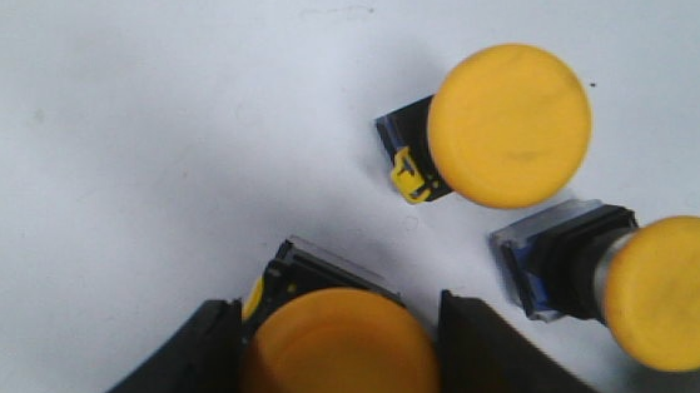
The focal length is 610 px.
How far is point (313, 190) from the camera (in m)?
0.208
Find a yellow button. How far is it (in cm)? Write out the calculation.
Location: (510, 120)
Edge pixels: (510, 44), (510, 207)
Span in the image = 207 − 44 = 163 px
Actual span ≈ 3.7 cm
Depth = focal length × actual span ÷ span in the image = 610 × 3.7 ÷ 163 = 13.8 cm
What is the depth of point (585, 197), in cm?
21.9
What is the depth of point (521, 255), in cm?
19.7
